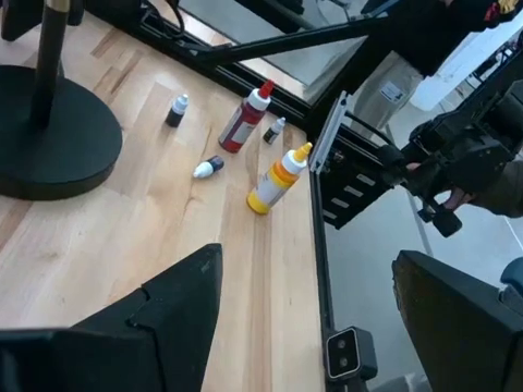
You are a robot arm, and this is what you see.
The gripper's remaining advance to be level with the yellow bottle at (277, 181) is 0.315 meters.
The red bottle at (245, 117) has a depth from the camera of 0.469 meters.
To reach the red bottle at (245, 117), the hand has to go left.
